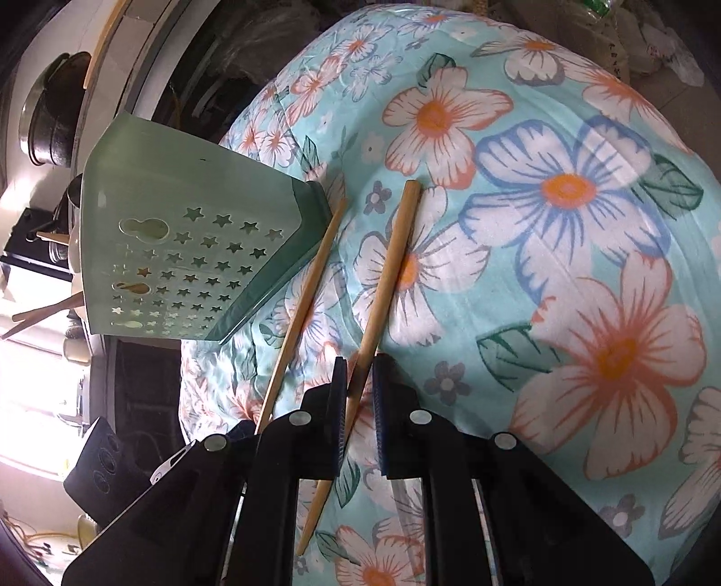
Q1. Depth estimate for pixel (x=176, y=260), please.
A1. Maybe 134 mm.

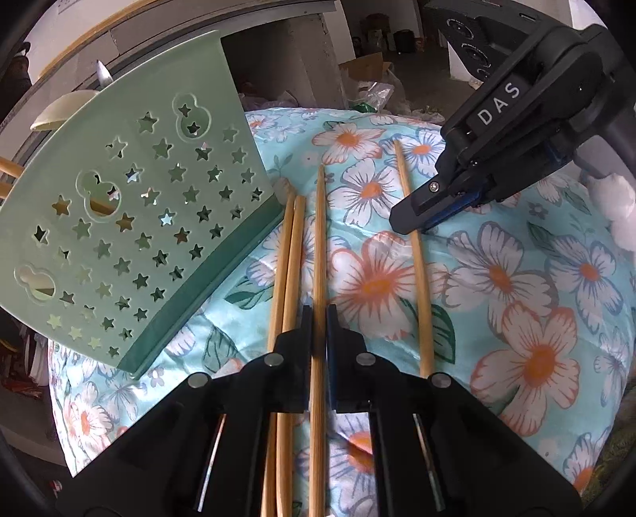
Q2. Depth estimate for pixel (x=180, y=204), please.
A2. Maybe 116 mm.

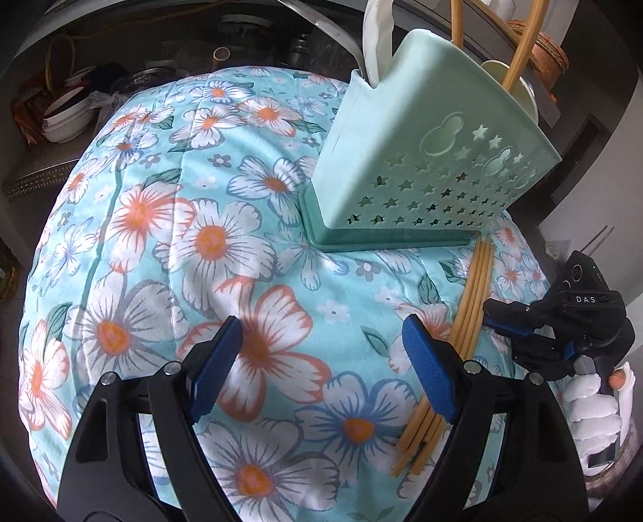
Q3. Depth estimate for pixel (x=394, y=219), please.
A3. Maybe 159 mm.

